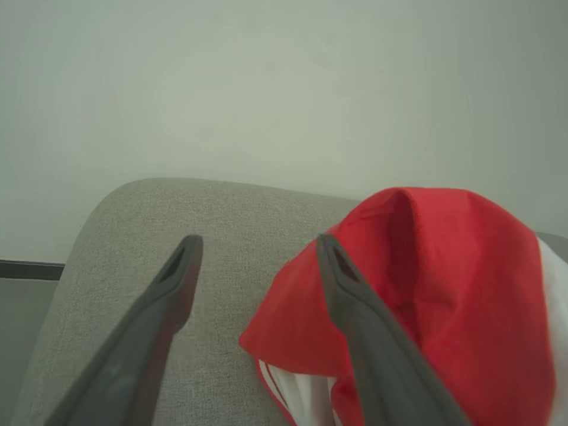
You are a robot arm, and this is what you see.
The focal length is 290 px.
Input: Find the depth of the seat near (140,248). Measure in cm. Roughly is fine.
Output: About 25 cm.
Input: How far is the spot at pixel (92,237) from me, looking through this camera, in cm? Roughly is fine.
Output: About 26 cm.
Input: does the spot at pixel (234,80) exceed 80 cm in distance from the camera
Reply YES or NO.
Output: NO.
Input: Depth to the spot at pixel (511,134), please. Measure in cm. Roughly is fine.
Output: About 48 cm.
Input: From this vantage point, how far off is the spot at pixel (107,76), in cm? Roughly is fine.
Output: About 36 cm.
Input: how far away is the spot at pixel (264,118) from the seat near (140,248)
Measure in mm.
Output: About 263 mm.
